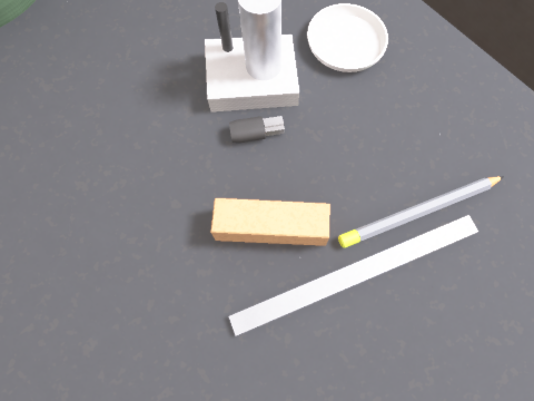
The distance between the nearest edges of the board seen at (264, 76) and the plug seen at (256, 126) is 1.2 cm.
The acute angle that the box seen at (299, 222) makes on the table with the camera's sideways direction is 4 degrees.
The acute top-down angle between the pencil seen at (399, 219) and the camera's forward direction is 74 degrees.
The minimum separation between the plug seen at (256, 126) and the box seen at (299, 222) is 5.2 cm.
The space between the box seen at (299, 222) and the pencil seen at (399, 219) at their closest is 0.8 cm.
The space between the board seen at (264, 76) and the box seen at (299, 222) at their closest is 8.2 cm.
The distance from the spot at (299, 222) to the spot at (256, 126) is 8.5 cm.
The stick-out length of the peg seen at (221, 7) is 4.1 cm.
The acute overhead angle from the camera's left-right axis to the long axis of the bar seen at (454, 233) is 21 degrees.
